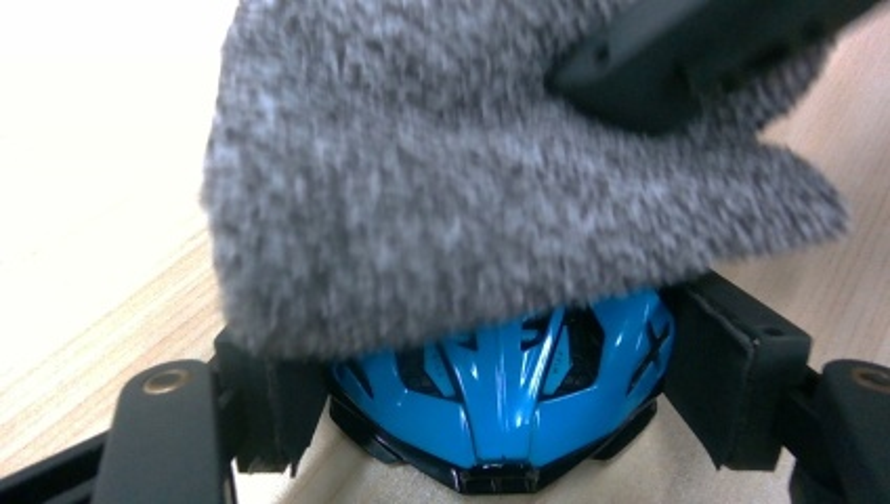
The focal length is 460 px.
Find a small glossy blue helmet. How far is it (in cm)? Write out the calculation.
Pixel: (490, 406)
Edge pixels: (363, 445), (664, 369)
Span in the image = √((664 - 363)² + (445 - 369)²) = 310 px
Physical span ≈ 5.4 cm
Distance = focal length · physical span / span in the image = 460 · 5.4 / 310 = 8.0 cm
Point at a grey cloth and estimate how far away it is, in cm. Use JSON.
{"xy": [431, 206], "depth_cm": 6.2}
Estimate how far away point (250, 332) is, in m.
0.056
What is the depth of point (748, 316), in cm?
6.5
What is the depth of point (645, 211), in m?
0.068
